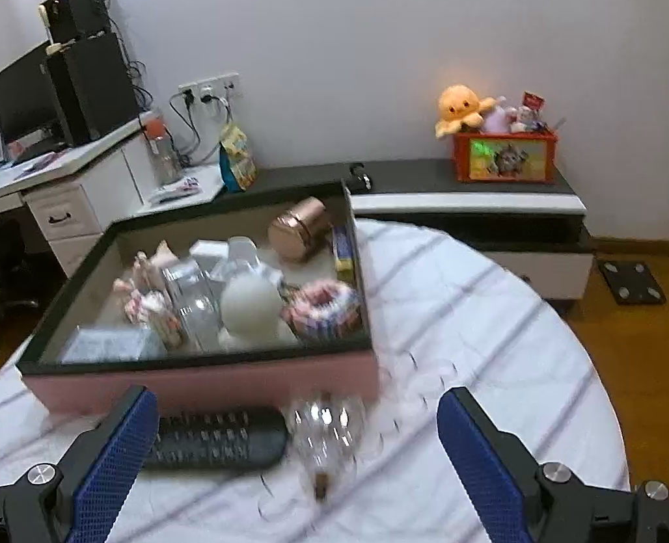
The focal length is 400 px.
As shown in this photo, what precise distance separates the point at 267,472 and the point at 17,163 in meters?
1.85

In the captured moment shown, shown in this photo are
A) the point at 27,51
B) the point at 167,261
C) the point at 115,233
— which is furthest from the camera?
the point at 27,51

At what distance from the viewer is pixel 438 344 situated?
0.943ft

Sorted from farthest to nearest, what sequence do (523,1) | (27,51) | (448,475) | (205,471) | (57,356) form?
(27,51), (523,1), (57,356), (205,471), (448,475)

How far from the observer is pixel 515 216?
105.1 centimetres

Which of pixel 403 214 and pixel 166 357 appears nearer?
pixel 166 357

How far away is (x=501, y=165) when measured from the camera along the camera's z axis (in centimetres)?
113.5

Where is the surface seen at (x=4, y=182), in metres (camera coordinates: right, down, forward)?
(-1.227, -0.355, 1.105)

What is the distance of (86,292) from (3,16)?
1.98 metres

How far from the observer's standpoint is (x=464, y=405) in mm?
99

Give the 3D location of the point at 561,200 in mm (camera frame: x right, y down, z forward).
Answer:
(674, -212, 1040)

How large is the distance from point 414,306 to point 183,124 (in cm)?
139.7

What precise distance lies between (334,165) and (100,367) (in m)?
1.27

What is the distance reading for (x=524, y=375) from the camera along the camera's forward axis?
9.85 inches

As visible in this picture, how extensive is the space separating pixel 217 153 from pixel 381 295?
51.86 inches

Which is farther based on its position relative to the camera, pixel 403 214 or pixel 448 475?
pixel 403 214

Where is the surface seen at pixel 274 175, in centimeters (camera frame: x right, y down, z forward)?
(-21.5, -35.2, 142.7)

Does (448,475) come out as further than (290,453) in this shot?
No

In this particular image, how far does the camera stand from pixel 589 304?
1211 mm

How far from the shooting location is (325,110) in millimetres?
1334

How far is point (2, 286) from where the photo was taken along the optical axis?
1594 millimetres

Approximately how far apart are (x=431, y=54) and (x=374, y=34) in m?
0.19

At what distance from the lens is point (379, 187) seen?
121.8cm
